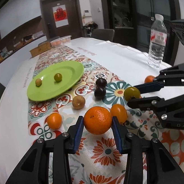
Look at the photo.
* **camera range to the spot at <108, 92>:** 212 millimeters.
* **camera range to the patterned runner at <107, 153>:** 114 millimeters.
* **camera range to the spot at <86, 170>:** 96 millimeters.
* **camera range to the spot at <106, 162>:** 102 millimeters.
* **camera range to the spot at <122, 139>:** 72 millimeters.
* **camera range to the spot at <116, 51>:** 429 millimeters.
